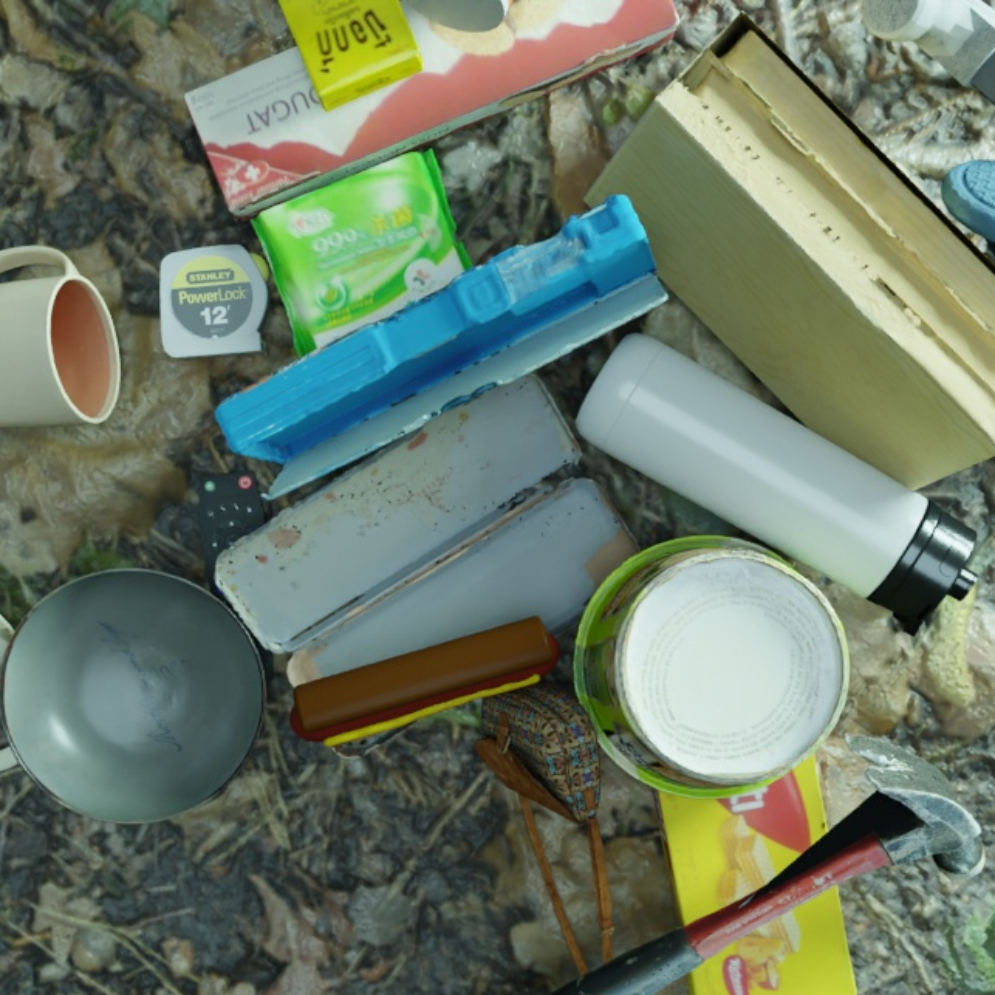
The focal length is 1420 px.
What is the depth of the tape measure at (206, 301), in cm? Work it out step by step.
Edges: (213, 245), (213, 356)
Actual size across the line of sight ≈ 6.5 cm
Apparent size = 356 − 245 = 111 px
Distance = focal length × actual size ÷ apparent size = 1420 × 6.5 ÷ 111 = 83.2 cm
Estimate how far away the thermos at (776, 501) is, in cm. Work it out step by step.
Edges: (596, 375), (968, 593)
Actual size across the line of sight ≈ 24.3 cm
Apparent size = √((968 − 596)² + (593 − 375)²) = 431 px
Distance = focal length × actual size ÷ apparent size = 1420 × 24.3 ÷ 431 = 80.1 cm
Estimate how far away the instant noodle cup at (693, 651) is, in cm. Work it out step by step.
Edges: (572, 666), (849, 666)
Actual size across the line of sight ≈ 14.7 cm
Apparent size = 849 − 572 = 277 px
Distance = focal length × actual size ÷ apparent size = 1420 × 14.7 ÷ 277 = 75.4 cm
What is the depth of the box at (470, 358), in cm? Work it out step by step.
Edges: (234, 451), (649, 241)
Actual size across the line of sight ≈ 25.3 cm
Apparent size = √((649 − 234)² + (451 − 241)²) = 465 px
Distance = focal length × actual size ÷ apparent size = 1420 × 25.3 ÷ 465 = 77.3 cm
